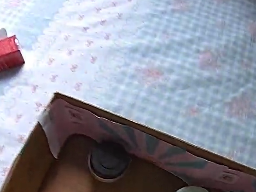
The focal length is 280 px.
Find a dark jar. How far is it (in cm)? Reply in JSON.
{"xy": [108, 161], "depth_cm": 37.3}
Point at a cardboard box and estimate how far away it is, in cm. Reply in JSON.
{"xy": [26, 182], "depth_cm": 35.7}
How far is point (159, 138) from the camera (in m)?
0.339
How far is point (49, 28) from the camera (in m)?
0.544
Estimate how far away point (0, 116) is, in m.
0.468
